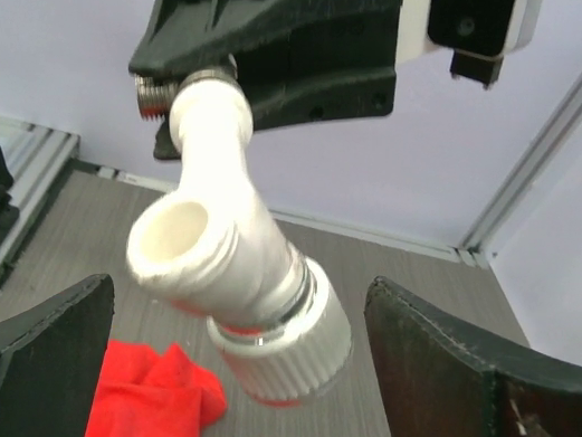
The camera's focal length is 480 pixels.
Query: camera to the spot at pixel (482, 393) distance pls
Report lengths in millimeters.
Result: 79 mm
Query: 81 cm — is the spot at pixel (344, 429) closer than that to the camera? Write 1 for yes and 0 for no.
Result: 1
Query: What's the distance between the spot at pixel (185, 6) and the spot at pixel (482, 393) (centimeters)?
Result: 18.5 cm
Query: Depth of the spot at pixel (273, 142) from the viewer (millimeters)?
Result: 792 mm
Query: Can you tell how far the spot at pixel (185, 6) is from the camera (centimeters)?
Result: 20.1 cm
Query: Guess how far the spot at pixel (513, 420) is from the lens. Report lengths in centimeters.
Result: 7.0 cm
